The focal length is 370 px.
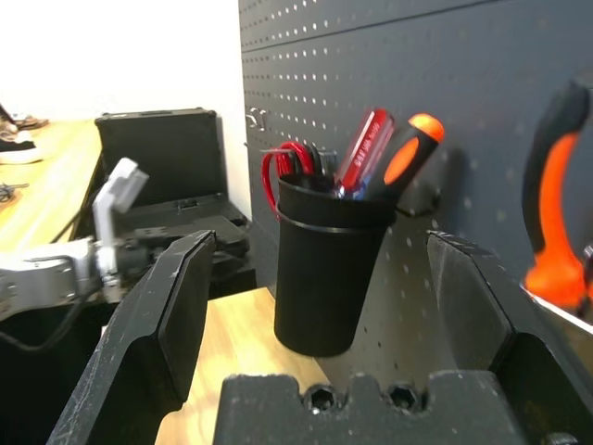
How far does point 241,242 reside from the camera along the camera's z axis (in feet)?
3.44

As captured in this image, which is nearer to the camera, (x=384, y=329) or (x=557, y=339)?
(x=557, y=339)

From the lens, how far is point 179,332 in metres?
0.09

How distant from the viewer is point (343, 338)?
0.834ft

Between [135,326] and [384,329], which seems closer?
[135,326]

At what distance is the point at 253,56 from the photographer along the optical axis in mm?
557

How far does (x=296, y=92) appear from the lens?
43.9 cm

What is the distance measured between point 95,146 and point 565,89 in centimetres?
156.3

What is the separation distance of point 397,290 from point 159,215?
120.7 centimetres

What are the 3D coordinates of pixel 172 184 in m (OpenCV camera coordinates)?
(-0.492, -0.152, 1.521)

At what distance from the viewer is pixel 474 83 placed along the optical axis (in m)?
0.21

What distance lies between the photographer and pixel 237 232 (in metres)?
1.09

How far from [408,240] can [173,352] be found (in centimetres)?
24.0

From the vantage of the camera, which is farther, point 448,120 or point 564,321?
point 448,120

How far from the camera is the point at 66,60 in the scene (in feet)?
5.57

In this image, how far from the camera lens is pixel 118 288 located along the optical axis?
345mm

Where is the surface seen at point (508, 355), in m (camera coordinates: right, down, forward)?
(0.048, 0.030, 0.080)

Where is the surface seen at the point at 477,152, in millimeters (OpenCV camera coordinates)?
(111, -41, 219)

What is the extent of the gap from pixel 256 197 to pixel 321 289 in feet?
1.49

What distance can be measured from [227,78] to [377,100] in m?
1.35

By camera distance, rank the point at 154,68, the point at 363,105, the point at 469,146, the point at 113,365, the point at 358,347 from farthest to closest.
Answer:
the point at 154,68 > the point at 358,347 > the point at 363,105 > the point at 469,146 > the point at 113,365

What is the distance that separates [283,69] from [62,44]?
170.5cm

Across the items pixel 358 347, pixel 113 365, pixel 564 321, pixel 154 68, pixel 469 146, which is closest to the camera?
pixel 113 365
